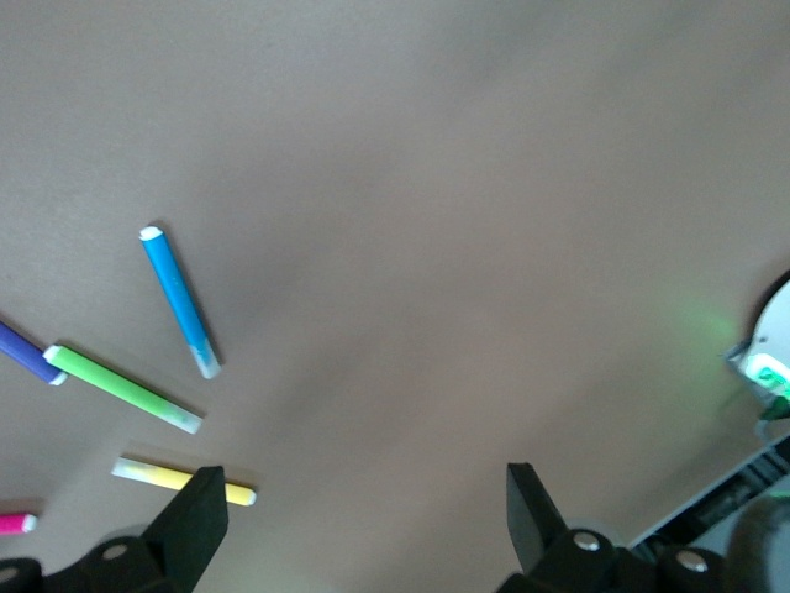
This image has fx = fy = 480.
Query: If you walked around to the far side and faced the camera, would the blue marker near x=152, y=235 be on your left or right relative to the blue pen near x=15, y=345?
Result: Left
Query: Which direction, right or left in the image, do you nudge the blue pen near x=15, y=345 to move it nearer the blue marker near x=152, y=235?
Result: Right
Query: Ranked by vertical place in the image, with rank 1 nearest the top edge, which of the blue pen near x=15, y=345 or the blue marker near x=152, y=235 has the lower-numbered rank?
Result: The blue marker
